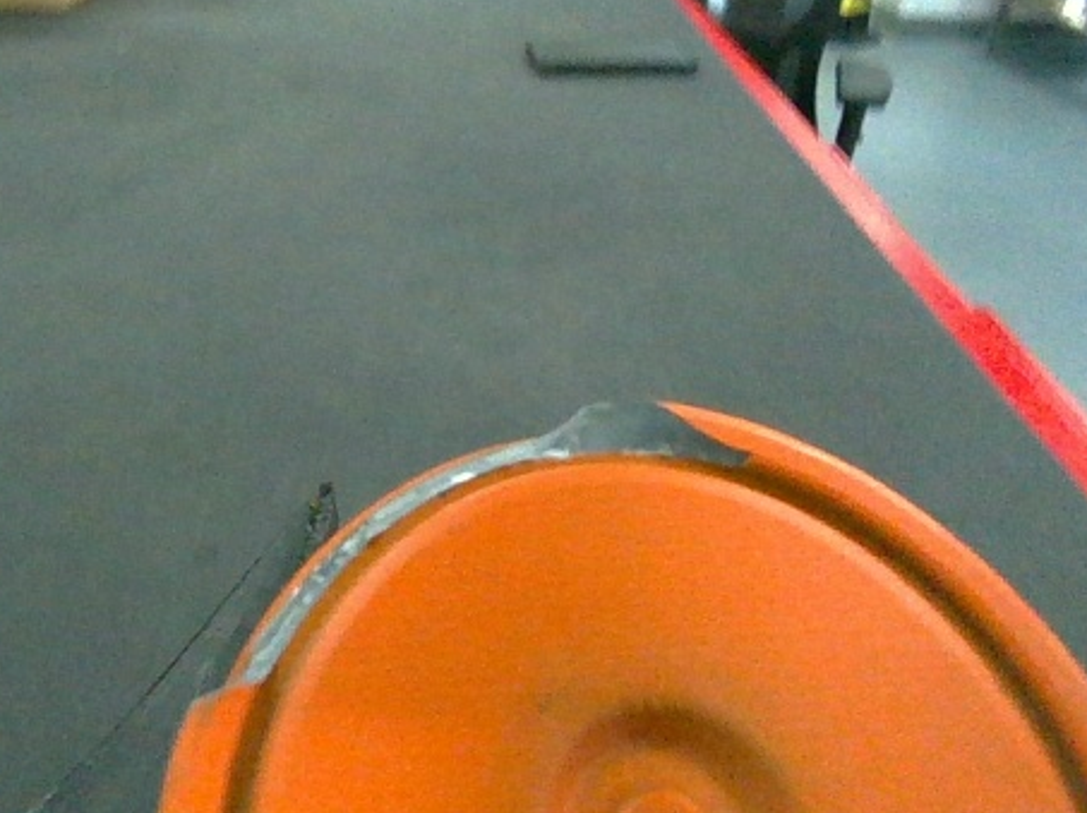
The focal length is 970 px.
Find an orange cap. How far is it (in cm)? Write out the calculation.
Location: (675, 675)
Edges: (250, 639), (1059, 639)
Apparent size = 1059 − 250 = 809 px
True size ≈ 6.2 cm
Distance = focal length × true size ÷ apparent size = 970 × 6.2 ÷ 809 = 7.4 cm
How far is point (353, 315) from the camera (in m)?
0.564
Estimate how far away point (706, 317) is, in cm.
57.3
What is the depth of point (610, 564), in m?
0.081
